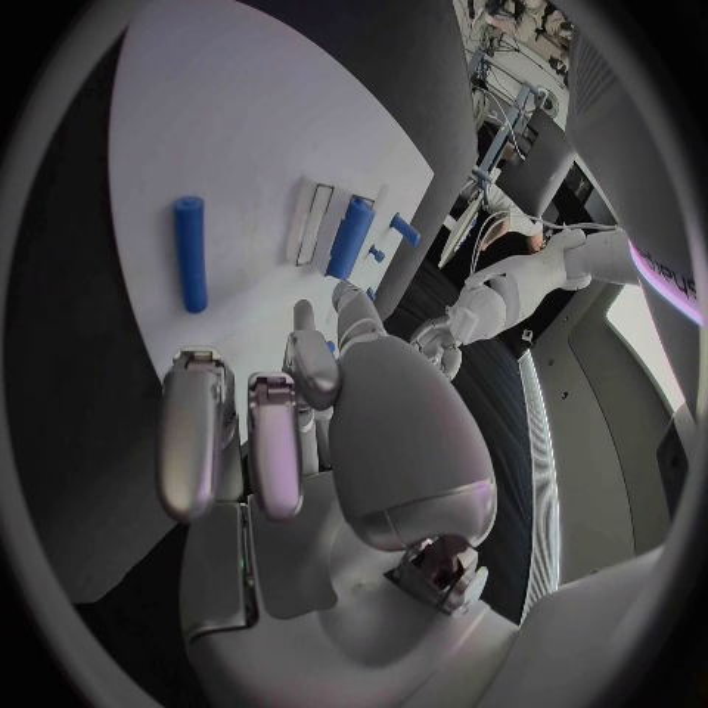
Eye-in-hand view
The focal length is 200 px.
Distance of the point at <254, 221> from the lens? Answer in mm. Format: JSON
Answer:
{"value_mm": 107}
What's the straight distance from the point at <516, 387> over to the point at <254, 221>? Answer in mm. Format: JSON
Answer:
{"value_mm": 2782}
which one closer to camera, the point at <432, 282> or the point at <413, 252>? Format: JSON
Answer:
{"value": "point at <413, 252>"}
